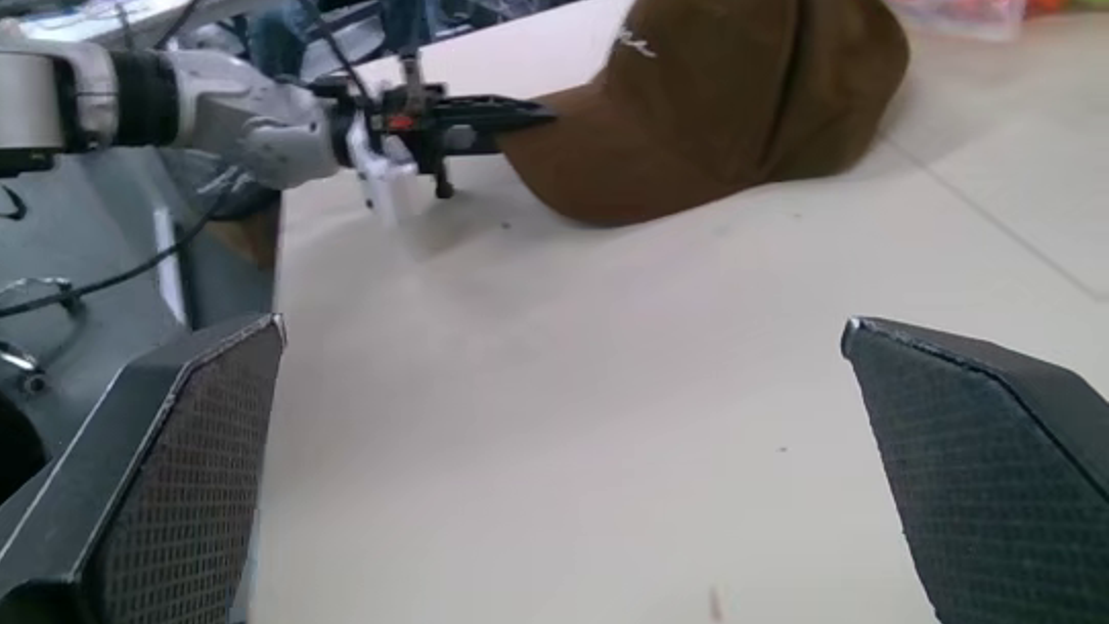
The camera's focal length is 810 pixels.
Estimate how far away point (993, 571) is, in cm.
7.4
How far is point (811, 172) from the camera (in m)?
0.492
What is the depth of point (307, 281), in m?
0.527
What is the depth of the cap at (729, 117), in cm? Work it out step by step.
Physical size ≈ 14.3 cm
Endpoints: (627, 19), (794, 179)
Apparent size = √((794 − 627)² + (179 − 19)²) = 231 px
Depth = focal length × physical size / apparent size = 810 × 14.3 / 231 = 50.1 cm
